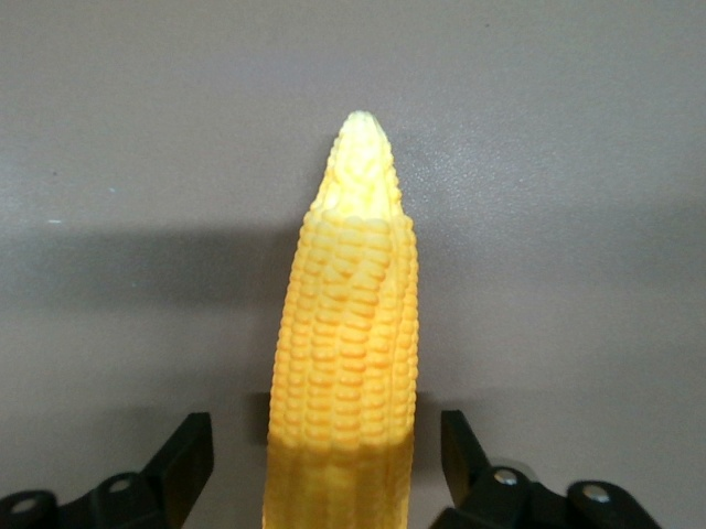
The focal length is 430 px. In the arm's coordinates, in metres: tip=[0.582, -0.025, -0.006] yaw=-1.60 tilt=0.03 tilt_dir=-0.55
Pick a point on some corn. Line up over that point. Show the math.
Corn: pixel (344, 379)
Going straight down, the gripper lands at: (327, 421)
Gap right in the picture ~ 0.007 m
Gap up in the picture ~ 0.032 m
Picture right, in the arm's axes = (cos(yaw), sin(yaw)) = (cos(-1.60), sin(-1.60)) = (-0.029, -1.000)
Picture up, in the arm's axes = (-sin(yaw), cos(yaw)) = (1.000, -0.029)
Move = gap right * picture right + gap up * picture up = 0.007 * (-0.029, -1.000) + 0.032 * (1.000, -0.029) = (0.032, -0.008) m
New position = tip + move = (0.582, -0.025) + (0.032, -0.008) = (0.614, -0.033) m
Length of the move = sqrt(0.032**2 + (-0.008)**2) = 0.033 m
Lined up to begin with (within 0.02 m)? 0.033 >= 0.02, so no
